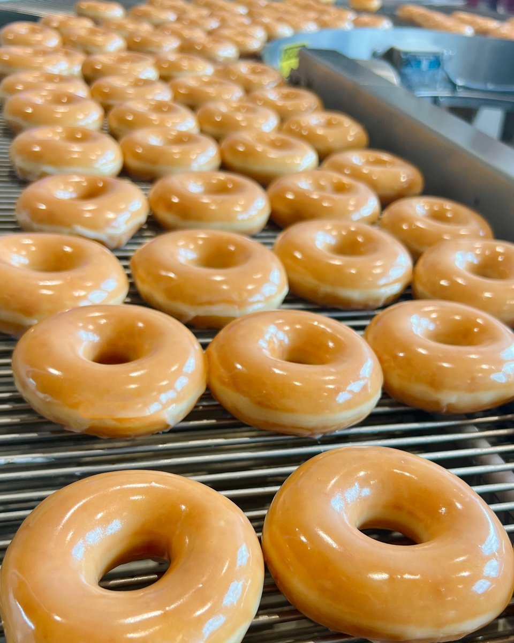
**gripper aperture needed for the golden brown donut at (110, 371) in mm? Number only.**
90

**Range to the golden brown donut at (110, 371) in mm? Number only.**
408

